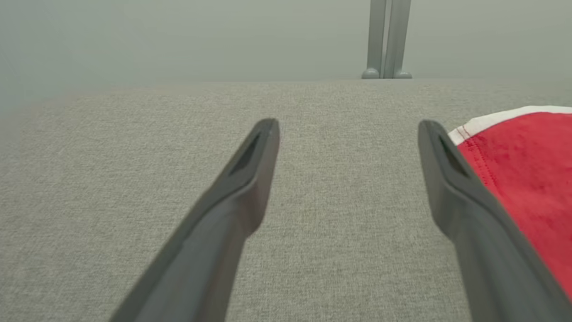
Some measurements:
Operator: Depth of the spot at pixel 6,248 from the viewer? A rough figure will do.
Robot: 26 centimetres.
Operator: Need depth of the spot at pixel 356,195 from the camera. A rough figure will do.
Robot: 26 centimetres.
Operator: distance from the spot at pixel 139,249 to the spot at pixel 438,153? A rough figure will do.
Robot: 21 centimetres.
Operator: How far does the spot at pixel 139,249 lie from the point of view of this shot? A rough figure will do.
Robot: 24 centimetres.
